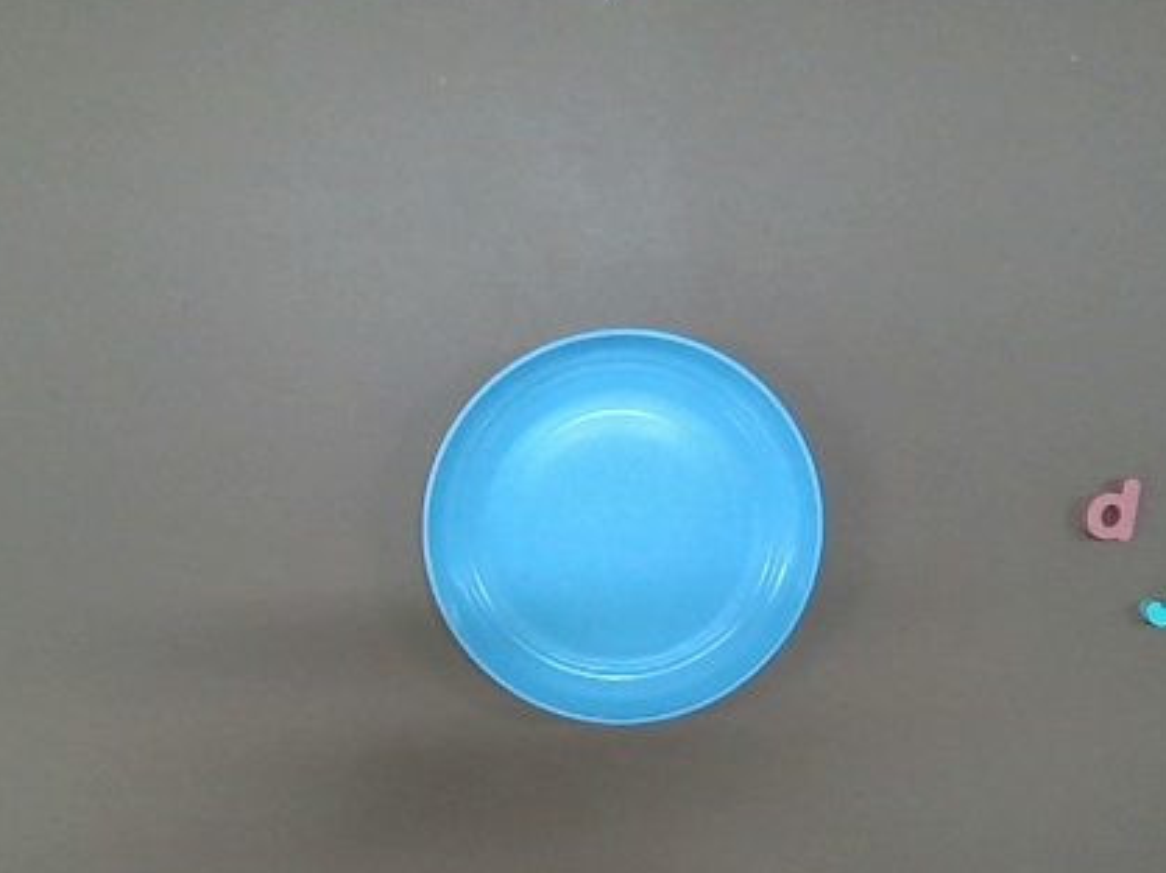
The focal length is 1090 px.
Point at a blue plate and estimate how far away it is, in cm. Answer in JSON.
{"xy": [620, 486], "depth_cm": 55.0}
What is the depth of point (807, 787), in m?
0.578
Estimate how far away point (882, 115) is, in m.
0.525
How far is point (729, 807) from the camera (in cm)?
58.0
